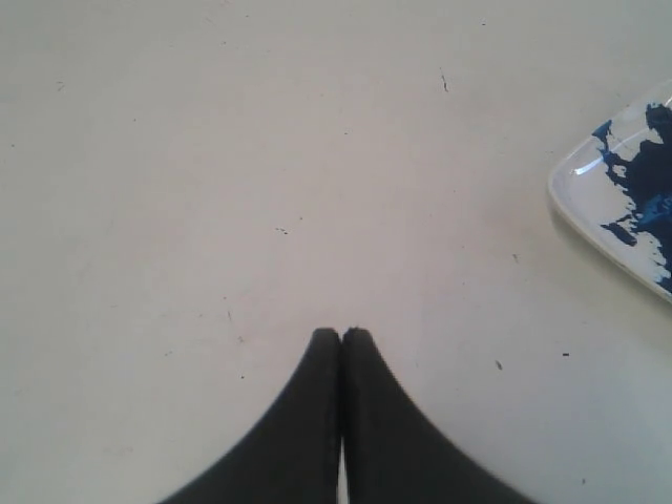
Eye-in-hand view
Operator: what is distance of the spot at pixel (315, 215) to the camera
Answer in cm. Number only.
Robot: 33.9
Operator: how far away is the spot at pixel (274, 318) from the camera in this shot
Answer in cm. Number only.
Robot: 28.0
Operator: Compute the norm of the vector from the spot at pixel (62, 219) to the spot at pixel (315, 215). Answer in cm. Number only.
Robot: 16.1
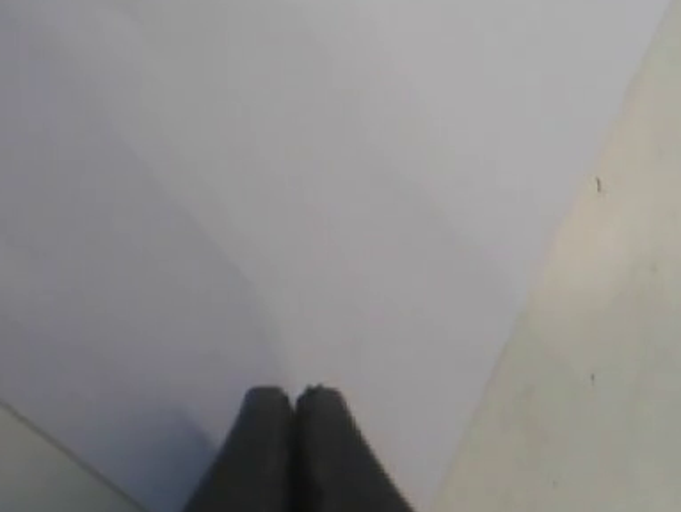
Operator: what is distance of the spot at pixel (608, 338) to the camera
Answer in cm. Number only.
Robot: 20.4
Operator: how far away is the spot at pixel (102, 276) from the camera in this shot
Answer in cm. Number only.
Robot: 13.2
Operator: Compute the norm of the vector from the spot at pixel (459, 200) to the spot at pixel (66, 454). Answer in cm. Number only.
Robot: 9.4
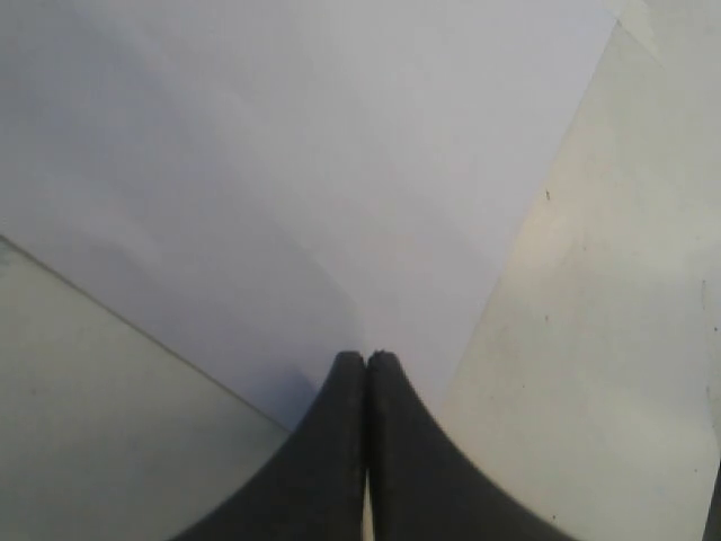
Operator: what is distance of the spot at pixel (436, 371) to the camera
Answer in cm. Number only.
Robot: 15.0
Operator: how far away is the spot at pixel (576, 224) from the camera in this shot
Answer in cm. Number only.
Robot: 19.5
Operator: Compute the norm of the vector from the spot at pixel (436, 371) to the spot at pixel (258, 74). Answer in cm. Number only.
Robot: 8.9
